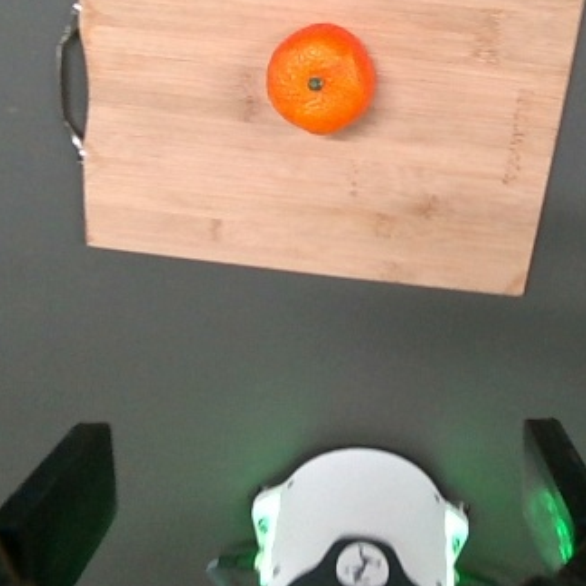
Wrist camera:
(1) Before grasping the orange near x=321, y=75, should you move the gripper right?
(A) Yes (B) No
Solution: (B) No
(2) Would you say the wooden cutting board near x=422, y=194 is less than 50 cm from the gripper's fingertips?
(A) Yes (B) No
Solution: (A) Yes
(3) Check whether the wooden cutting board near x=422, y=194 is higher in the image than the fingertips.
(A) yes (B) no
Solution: (A) yes
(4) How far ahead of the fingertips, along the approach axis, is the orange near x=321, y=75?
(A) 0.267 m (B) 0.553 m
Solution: (A) 0.267 m
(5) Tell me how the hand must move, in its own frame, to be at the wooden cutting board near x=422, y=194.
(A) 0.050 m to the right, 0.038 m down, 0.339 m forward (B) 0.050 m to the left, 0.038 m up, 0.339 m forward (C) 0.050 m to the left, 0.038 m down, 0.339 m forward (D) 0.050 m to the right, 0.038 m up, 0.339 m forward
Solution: (D) 0.050 m to the right, 0.038 m up, 0.339 m forward
